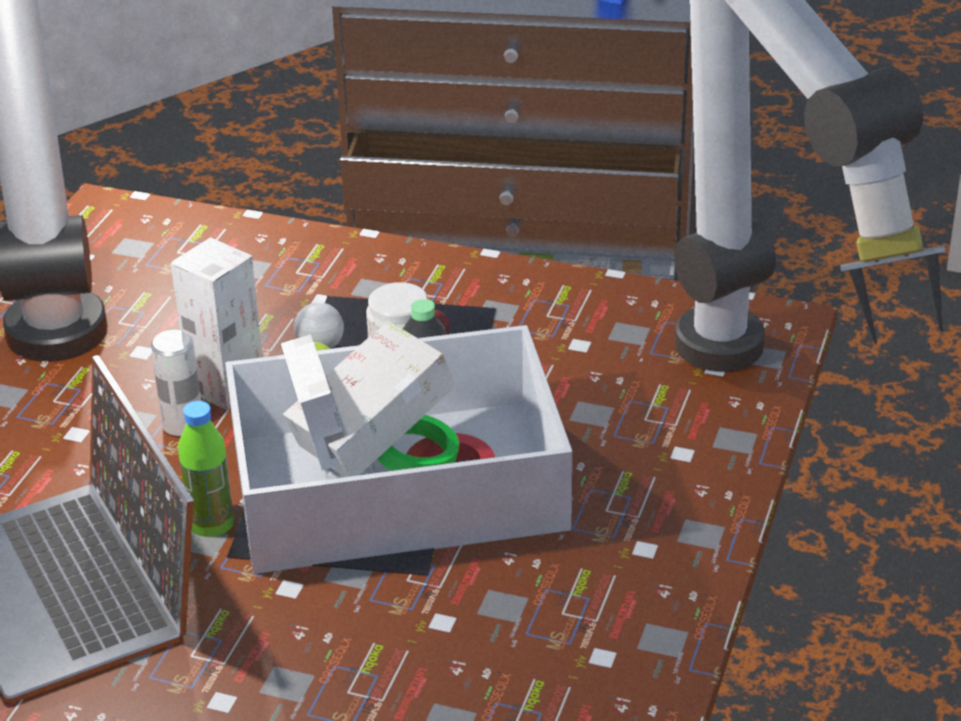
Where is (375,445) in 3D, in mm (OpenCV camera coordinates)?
(-123, 100, 2285)

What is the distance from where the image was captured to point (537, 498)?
7.484ft

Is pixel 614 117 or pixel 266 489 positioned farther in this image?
pixel 614 117

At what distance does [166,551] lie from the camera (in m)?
2.16

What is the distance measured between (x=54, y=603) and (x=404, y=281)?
769 mm

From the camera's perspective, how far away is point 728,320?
2547 millimetres

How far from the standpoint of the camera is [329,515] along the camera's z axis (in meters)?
2.24

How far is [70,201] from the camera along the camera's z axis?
9.690ft

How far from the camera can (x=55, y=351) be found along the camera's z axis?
260.5 cm

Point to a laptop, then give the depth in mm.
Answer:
[96,559], 2273 mm

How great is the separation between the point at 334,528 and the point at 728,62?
736 mm

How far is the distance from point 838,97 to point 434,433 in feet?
2.06

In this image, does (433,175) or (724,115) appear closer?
(724,115)

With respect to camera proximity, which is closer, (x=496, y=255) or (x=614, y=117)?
(x=496, y=255)

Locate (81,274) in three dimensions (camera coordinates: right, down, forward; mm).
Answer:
(-526, -113, 2560)

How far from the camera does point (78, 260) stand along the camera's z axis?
255.2 centimetres

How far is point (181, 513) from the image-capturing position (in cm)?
209.4

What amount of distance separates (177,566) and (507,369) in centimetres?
54.9
